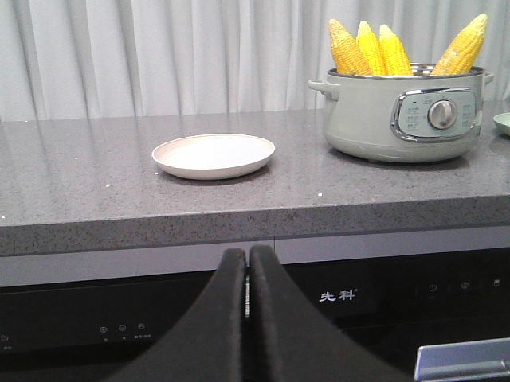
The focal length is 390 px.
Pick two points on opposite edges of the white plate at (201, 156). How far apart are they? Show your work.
Real size ≈ 18.3 cm
Edge pixels: (152, 156), (271, 156)
Size in pixels = 271 - 152 = 119 px
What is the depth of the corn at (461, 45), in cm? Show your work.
Real size ≈ 4.3 cm
Edge pixels: (453, 40), (476, 56)
Size in pixels = sqrt((476 - 453)^2 + (56 - 40)^2) = 28 px
Distance = focal length * real size / size in pixels = 390 * 4.3 / 28 = 59.9 cm
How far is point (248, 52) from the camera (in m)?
1.028
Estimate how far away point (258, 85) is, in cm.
107.3
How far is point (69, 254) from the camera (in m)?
0.485
